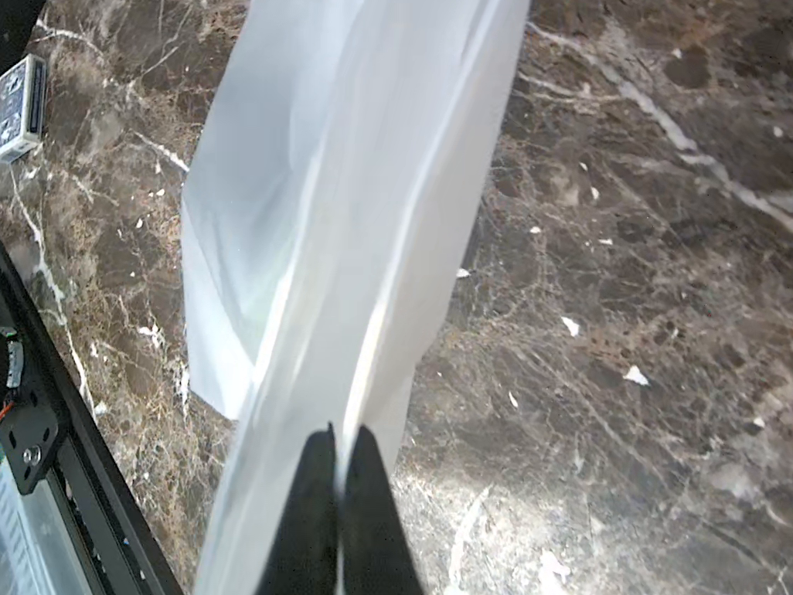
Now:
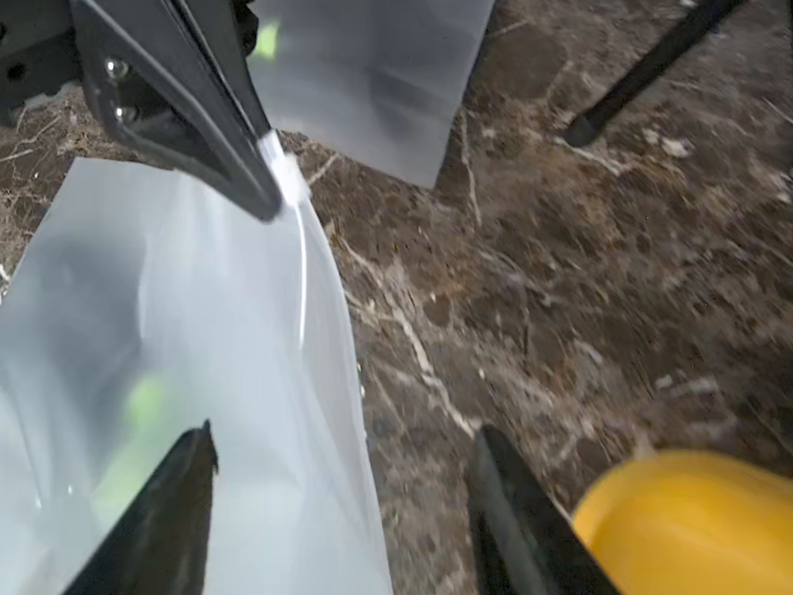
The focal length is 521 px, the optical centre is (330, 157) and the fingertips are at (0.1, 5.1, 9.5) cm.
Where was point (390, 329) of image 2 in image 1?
[620, 111]
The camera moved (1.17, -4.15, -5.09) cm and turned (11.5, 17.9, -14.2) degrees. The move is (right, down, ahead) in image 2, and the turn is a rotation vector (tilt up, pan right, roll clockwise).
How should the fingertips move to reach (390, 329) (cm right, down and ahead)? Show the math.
In image 1: (620, 111)
Lens distortion: small, but non-square pixels can throw off triangulation
Estimated depth ≈ 30.5 cm
Right of the camera ≈ 3.5 cm
Down from the camera ≈ 9.4 cm
Offset = (right, down, depth) − fingertips = (3.5, 9.4, 30.5) − (0.1, 5.1, 9.5) = (3.4, 4.3, 21.0) cm
Would the fingertips close on that exact spot? no
